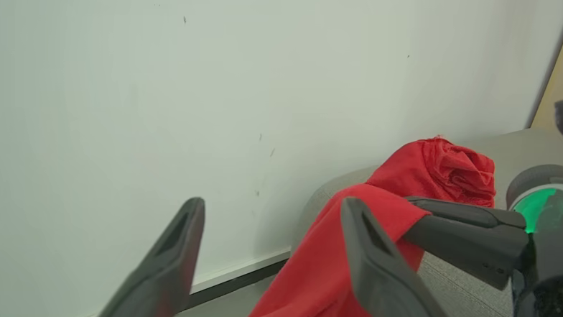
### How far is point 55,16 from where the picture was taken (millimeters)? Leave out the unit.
456

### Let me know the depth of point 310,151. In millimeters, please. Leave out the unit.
811

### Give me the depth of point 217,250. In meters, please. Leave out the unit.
0.751

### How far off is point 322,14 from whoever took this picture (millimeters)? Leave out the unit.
701

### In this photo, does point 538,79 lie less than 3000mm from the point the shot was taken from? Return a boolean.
true

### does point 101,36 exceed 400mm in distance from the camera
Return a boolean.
true

